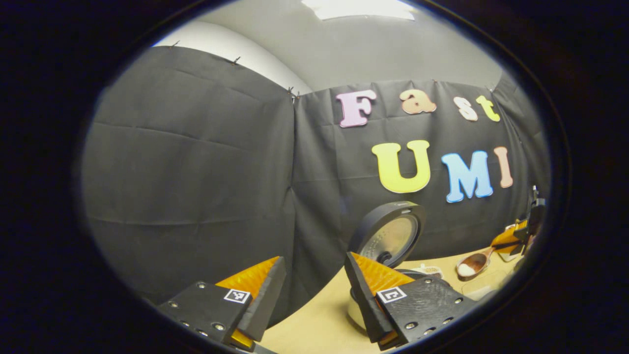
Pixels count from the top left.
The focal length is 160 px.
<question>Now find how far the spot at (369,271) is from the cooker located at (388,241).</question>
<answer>Roughly 11.4 inches.</answer>
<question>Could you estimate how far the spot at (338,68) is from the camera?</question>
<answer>Roughly 82.4 inches.</answer>
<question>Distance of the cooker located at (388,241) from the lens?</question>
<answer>Roughly 13.4 inches.</answer>
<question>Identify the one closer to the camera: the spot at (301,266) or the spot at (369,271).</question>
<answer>The spot at (369,271).</answer>
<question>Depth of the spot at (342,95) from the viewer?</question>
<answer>Roughly 41.4 inches.</answer>
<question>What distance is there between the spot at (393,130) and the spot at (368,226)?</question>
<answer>Roughly 31.5 inches.</answer>
